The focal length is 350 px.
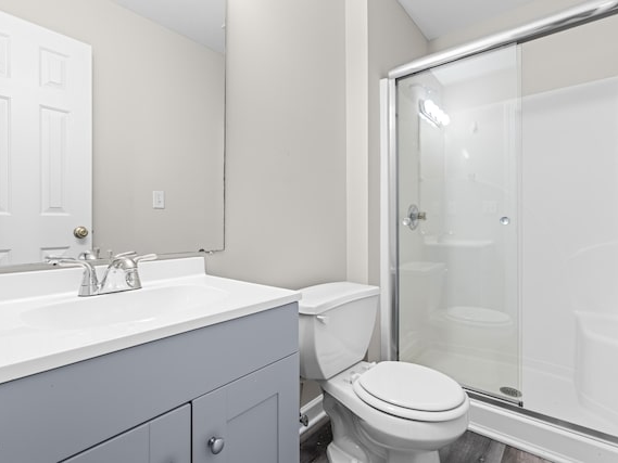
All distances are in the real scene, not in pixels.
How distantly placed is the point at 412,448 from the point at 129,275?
3.39 ft

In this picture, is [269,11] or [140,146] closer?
[140,146]

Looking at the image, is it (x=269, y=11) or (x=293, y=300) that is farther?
(x=269, y=11)

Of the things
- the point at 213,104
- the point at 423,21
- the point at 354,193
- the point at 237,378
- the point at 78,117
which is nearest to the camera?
the point at 237,378

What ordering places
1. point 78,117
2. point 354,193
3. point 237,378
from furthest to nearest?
point 354,193, point 78,117, point 237,378

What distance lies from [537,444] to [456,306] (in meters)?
0.79

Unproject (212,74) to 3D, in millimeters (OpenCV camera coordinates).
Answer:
(-351, -571, 1276)

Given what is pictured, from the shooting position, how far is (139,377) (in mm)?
633

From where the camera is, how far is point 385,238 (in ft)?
6.37

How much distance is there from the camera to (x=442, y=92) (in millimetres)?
2087

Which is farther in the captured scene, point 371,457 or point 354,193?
point 354,193

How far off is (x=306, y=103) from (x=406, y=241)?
0.93 metres

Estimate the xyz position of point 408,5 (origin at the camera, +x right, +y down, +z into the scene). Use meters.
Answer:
(0.62, -1.41, 2.19)

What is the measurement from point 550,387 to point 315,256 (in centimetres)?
149

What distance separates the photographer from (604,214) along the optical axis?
191 centimetres

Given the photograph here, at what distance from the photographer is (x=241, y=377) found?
82cm

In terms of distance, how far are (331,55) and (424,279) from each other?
1.37 meters

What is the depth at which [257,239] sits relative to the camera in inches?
57.3

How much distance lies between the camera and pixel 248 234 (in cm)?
142

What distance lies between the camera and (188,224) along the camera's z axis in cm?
122

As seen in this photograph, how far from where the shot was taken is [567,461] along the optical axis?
147 centimetres

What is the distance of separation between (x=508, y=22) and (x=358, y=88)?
4.23 feet

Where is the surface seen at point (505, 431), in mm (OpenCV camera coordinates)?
(911, 927, 1635)
